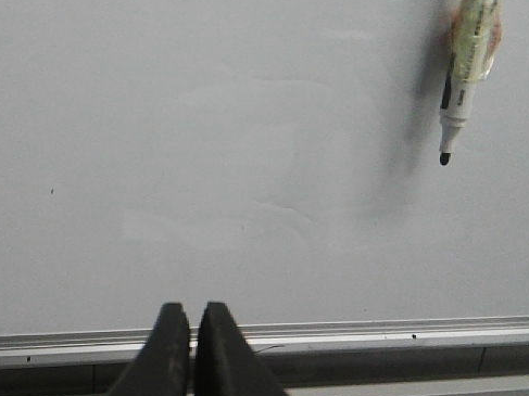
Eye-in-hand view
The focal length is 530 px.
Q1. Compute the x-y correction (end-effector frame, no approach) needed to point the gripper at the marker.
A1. right by 14.8cm, then up by 4.0cm

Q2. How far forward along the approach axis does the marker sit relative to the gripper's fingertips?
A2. about 19.4cm

